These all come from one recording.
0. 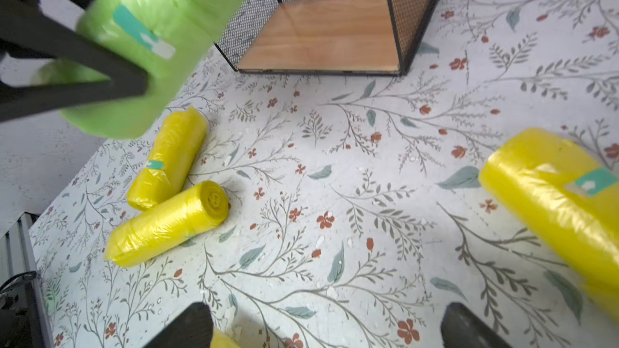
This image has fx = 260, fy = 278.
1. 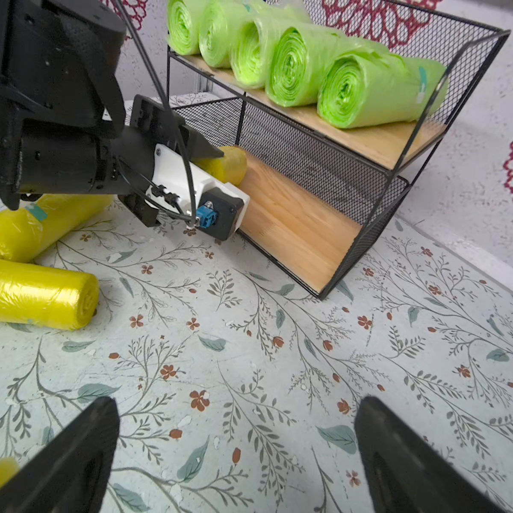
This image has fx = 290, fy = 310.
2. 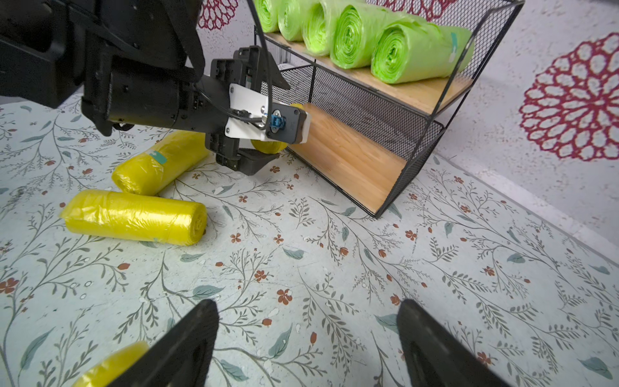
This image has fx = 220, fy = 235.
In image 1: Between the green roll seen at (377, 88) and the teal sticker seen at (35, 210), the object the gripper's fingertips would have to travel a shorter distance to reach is the green roll.
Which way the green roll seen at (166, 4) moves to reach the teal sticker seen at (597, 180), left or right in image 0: right.
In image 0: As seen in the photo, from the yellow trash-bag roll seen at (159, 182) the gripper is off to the right.
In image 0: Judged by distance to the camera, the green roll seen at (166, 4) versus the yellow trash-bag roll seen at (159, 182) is closer.
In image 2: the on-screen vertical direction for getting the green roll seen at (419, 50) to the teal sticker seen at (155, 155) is down
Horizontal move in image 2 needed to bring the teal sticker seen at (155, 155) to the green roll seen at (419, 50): right.
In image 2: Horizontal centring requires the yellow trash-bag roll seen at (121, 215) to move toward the right.
